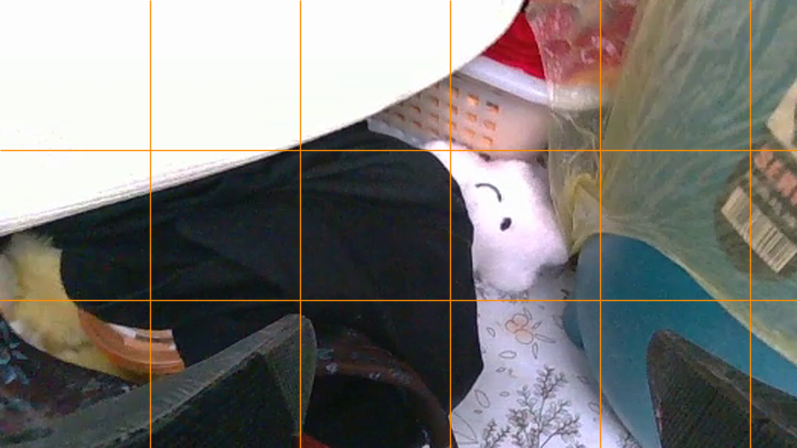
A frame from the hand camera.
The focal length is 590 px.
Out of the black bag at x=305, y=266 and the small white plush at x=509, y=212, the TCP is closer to the black bag.
